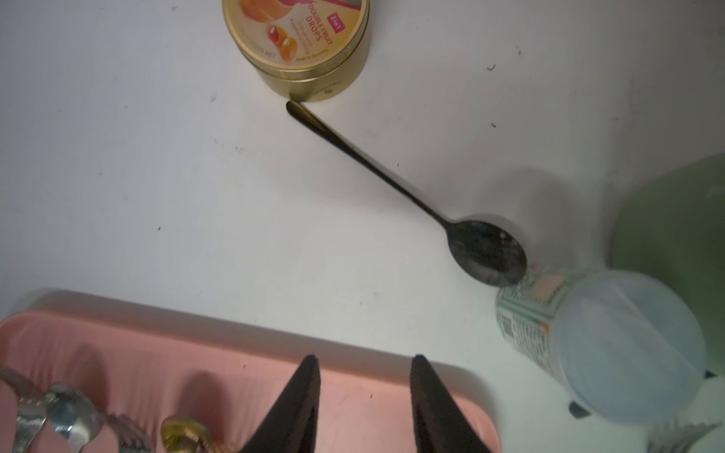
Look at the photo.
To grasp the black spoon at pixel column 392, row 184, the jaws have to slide right.
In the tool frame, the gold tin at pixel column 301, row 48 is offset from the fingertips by 1.7 in left, 4.3 in up and 5.3 in forward.
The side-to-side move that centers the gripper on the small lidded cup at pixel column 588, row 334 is 4.2 in right.
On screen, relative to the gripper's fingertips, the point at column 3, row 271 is higher.
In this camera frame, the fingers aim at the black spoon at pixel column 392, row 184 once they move up.
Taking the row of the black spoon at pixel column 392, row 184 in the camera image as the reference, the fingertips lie below it.
